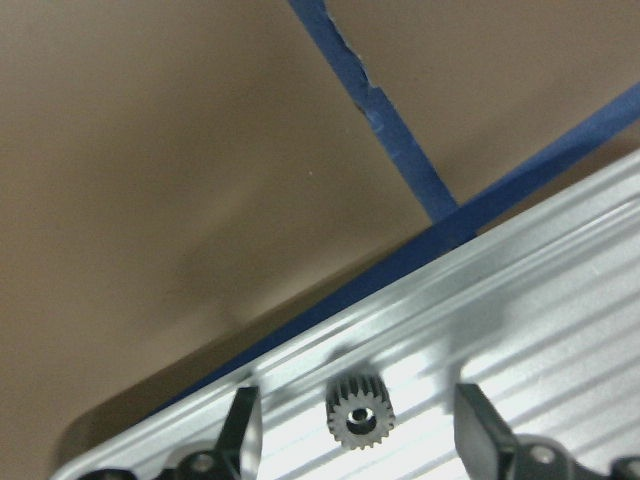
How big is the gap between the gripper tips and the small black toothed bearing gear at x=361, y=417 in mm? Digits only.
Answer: 11
